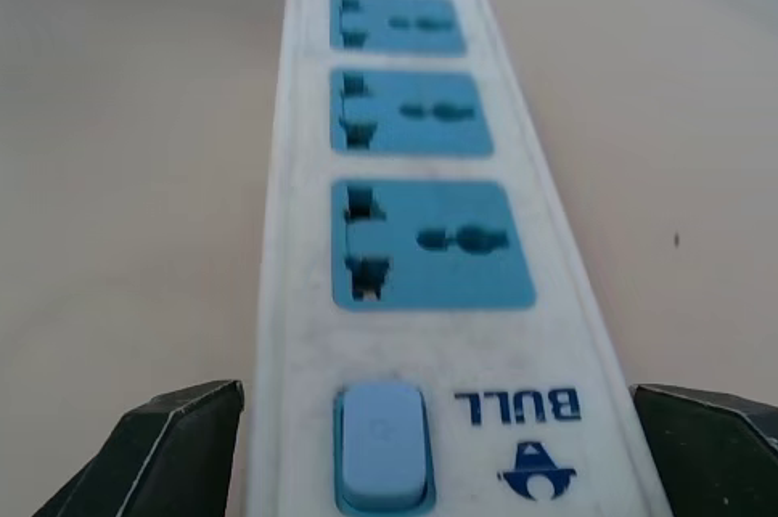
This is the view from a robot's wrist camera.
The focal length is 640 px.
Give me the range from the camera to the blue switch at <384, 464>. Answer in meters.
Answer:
0.080 m.
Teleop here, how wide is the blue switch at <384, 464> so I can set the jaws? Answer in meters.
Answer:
0.012 m.
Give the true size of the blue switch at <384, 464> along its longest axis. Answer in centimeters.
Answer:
1.8 cm.
